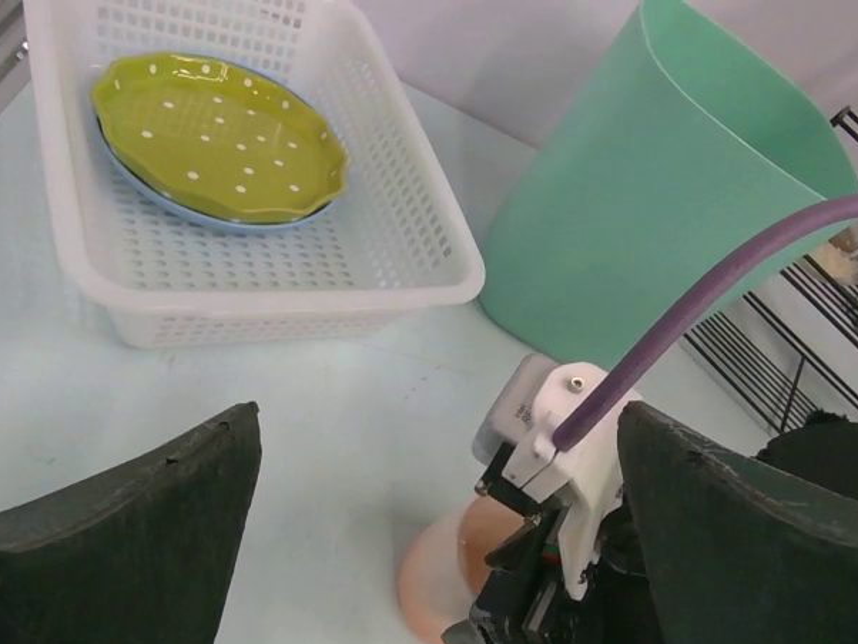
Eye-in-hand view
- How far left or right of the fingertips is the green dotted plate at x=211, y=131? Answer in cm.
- Left: 18.7 centimetres
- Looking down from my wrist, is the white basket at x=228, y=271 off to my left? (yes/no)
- Yes
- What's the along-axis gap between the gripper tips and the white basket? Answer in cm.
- 25.5 centimetres
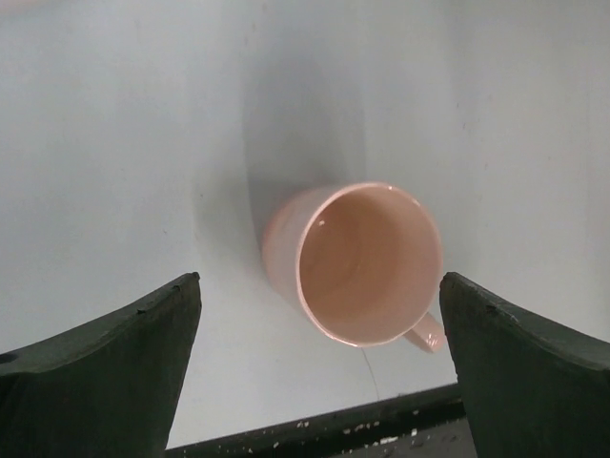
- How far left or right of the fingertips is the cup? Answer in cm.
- Right: 2.1 centimetres
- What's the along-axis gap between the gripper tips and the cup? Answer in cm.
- 10.7 centimetres
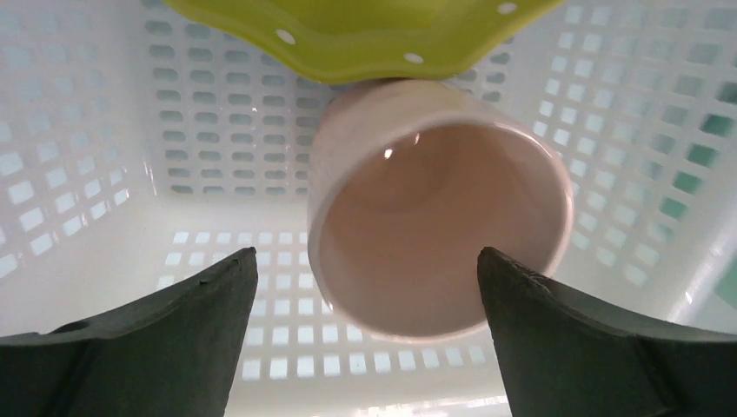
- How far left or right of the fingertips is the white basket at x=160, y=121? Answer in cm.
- Left: 9.8 centimetres
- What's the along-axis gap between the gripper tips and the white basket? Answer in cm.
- 6.3 centimetres
